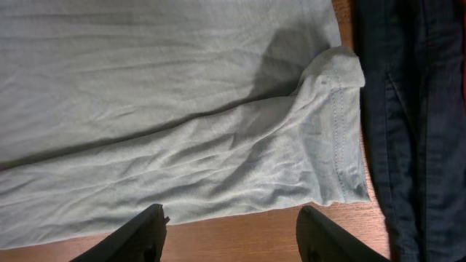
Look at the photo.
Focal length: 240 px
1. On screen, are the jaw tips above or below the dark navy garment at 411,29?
below
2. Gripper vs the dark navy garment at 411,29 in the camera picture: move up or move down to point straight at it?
up
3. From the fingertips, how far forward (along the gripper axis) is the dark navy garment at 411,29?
around 3.8 in
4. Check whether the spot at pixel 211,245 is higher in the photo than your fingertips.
no
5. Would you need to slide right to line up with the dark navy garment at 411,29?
yes
